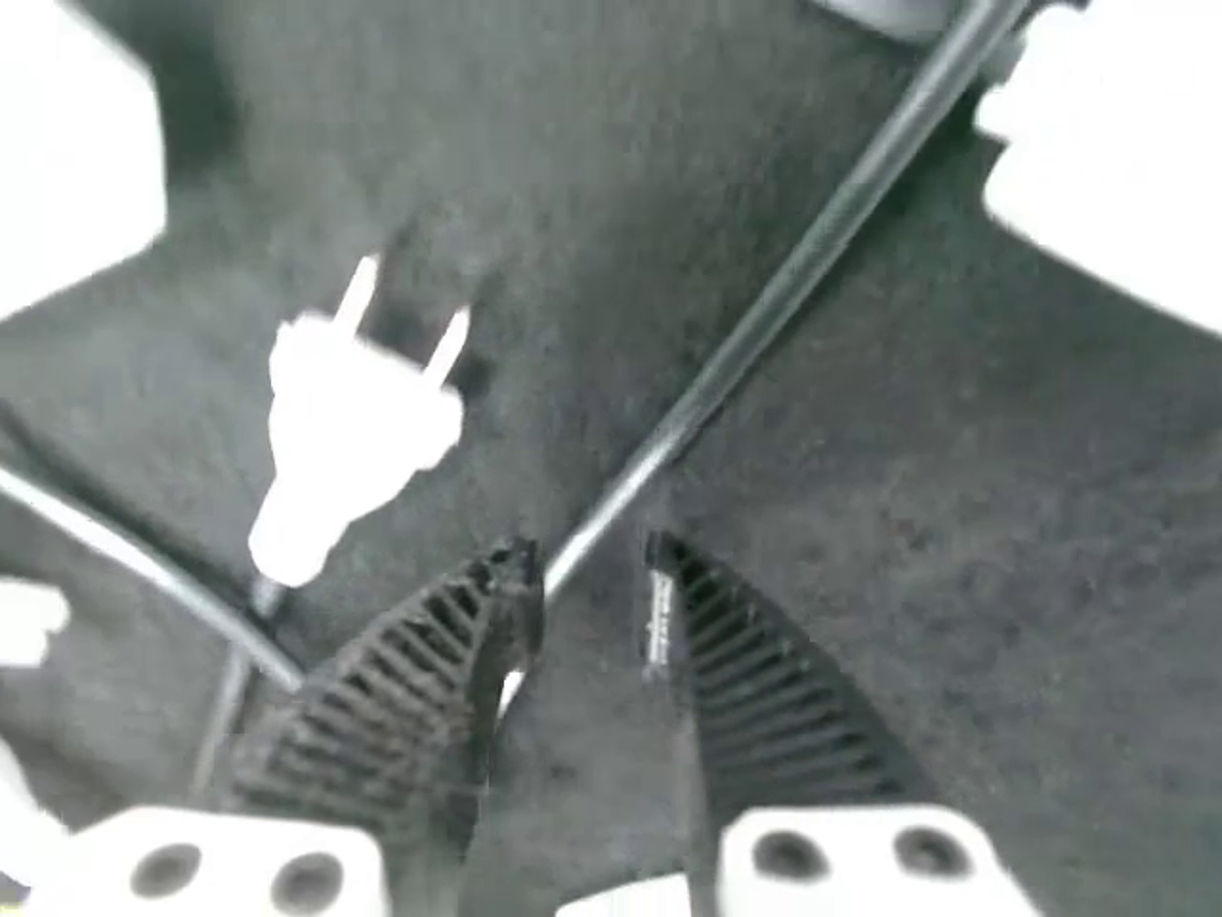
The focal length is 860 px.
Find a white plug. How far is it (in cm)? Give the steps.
Pixel: (363, 419)
Endpoints: (269, 414), (459, 437)
Apparent size = √((459 - 269)² + (437 - 414)²) = 191 px
Physical size ≈ 2.9 cm
Depth = focal length · physical size / apparent size = 860 · 2.9 / 191 = 13.1 cm
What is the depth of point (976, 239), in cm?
11.3
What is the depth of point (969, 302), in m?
0.117
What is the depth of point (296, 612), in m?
0.150
